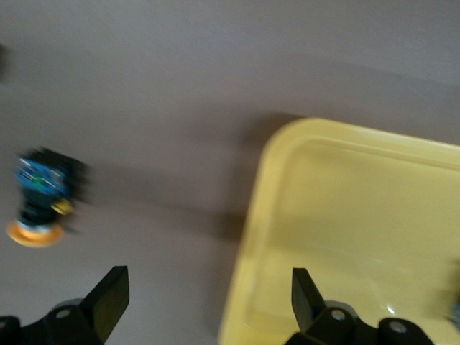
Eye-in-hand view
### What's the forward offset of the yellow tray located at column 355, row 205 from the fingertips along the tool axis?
Around 8.9 centimeters

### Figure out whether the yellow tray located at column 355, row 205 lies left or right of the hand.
Right

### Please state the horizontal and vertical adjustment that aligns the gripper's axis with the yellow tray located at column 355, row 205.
Right by 12.4 centimeters, then up by 2.1 centimeters

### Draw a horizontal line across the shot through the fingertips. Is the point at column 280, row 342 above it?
No

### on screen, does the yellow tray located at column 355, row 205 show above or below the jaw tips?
Above

